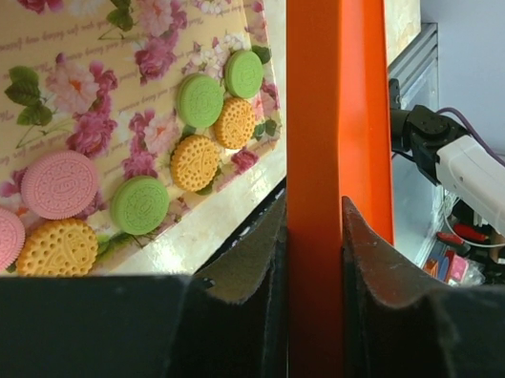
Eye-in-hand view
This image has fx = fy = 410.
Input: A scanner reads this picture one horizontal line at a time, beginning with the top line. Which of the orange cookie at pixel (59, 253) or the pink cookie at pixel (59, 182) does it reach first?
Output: the pink cookie
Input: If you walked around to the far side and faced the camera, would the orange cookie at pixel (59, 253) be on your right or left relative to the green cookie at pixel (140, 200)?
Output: right
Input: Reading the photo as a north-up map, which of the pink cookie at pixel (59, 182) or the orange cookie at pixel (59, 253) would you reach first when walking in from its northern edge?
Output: the pink cookie
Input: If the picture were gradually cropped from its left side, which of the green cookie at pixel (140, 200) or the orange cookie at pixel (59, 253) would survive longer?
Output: the green cookie
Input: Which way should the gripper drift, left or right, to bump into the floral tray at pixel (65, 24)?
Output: left
